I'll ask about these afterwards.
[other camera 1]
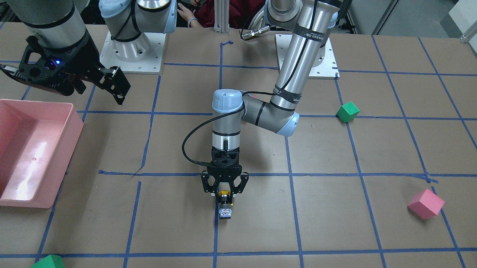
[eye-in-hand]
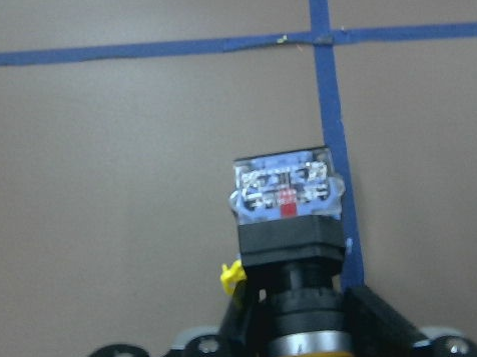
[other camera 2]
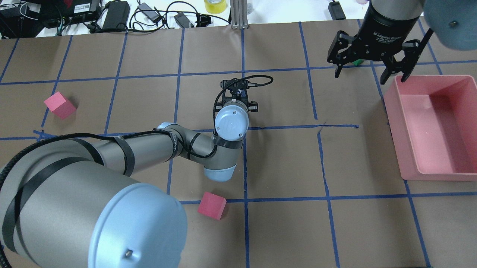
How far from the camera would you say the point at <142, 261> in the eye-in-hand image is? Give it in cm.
18.7
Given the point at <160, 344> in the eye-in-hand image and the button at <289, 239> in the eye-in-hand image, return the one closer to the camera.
button at <289, 239> in the eye-in-hand image
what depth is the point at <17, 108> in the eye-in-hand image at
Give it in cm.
22.5
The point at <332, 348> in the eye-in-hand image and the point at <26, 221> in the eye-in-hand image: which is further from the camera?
point at <26, 221> in the eye-in-hand image
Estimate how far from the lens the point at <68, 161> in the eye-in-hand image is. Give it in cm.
21.1
